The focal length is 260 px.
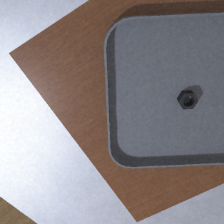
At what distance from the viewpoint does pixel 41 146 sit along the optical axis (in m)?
0.433

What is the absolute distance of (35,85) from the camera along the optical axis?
38.8 centimetres

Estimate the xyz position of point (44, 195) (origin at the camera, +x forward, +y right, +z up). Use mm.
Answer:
(477, -125, -153)

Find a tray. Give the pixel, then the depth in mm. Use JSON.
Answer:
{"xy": [210, 64], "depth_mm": 382}

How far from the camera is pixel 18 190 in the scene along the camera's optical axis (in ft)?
1.543

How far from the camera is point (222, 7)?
353 millimetres

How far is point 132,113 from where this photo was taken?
41.1cm

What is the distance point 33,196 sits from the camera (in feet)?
1.565

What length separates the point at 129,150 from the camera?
439 millimetres

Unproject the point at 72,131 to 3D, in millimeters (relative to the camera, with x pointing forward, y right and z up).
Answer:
(423, -65, -32)

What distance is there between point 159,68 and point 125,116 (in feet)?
0.303

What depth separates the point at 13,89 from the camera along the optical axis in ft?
1.278

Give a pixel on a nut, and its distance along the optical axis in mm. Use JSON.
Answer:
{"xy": [190, 103], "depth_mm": 400}
